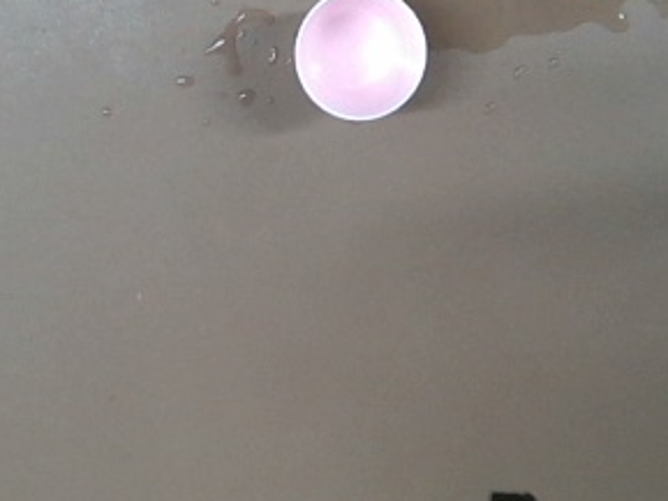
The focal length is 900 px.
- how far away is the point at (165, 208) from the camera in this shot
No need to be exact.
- 0.62 meters
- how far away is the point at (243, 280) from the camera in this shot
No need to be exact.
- 0.64 meters
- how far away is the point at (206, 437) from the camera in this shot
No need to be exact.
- 0.67 meters
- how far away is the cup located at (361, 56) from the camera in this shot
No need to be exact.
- 0.55 meters
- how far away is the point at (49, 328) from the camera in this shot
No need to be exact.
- 0.64 meters
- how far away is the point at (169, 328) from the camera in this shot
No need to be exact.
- 0.65 meters
